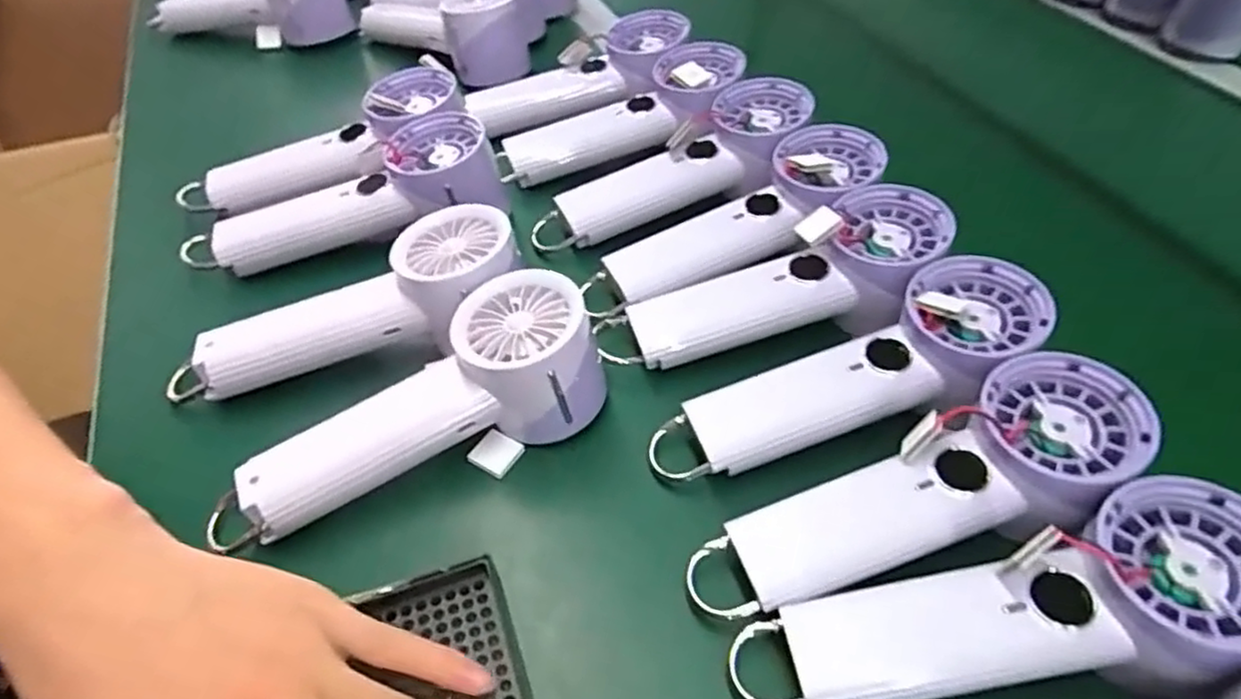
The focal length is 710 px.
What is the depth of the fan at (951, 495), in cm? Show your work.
Edges: (712, 616), (1127, 377)
Actual span ≈ 20.2 cm
Span in pixels = √((1127 − 712)² + (616 − 377)²) = 479 px
Depth = focal length × actual span / span in pixels = 710 × 20.2 / 479 = 29.9 cm
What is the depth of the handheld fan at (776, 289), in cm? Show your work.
Edges: (613, 361), (937, 196)
Actual span ≈ 19.9 cm
Span in pixels = √((937 − 613)² + (361 − 196)²) = 364 px
Depth = focal length × actual span / span in pixels = 710 × 19.9 / 364 = 38.8 cm
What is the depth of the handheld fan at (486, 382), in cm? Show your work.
Edges: (209, 518), (605, 377)
Actual span ≈ 19.9 cm
Span in pixels = √((605 − 209)² + (518 − 377)²) = 420 px
Depth = focal length × actual span / span in pixels = 710 × 19.9 / 420 = 33.6 cm
